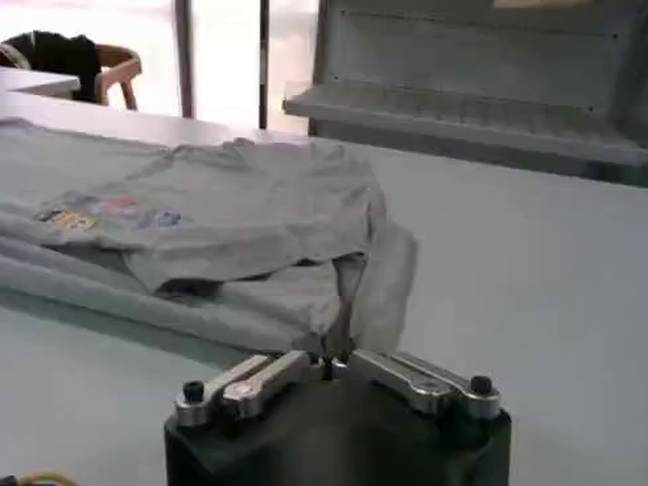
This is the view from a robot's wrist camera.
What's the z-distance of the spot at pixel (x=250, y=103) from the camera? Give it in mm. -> About 1891 mm
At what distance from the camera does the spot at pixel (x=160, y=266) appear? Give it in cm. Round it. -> About 31 cm
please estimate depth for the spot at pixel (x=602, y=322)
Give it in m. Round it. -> About 0.31 m
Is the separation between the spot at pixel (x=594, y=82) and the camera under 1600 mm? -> Yes
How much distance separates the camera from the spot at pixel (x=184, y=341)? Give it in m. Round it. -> About 0.26 m
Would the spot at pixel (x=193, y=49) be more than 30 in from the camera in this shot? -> Yes
